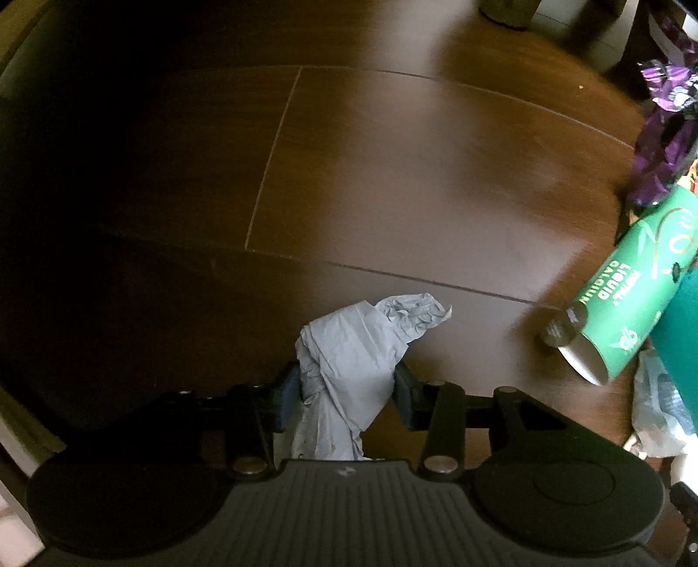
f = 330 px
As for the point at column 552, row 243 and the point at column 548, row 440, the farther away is the point at column 552, row 243.
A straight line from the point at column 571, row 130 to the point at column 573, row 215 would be 6.6 centimeters long.
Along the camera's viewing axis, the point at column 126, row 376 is 18.5 centimeters out.
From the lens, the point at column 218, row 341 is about 17.9 centimeters away.
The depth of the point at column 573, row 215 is 16.3 centimeters.
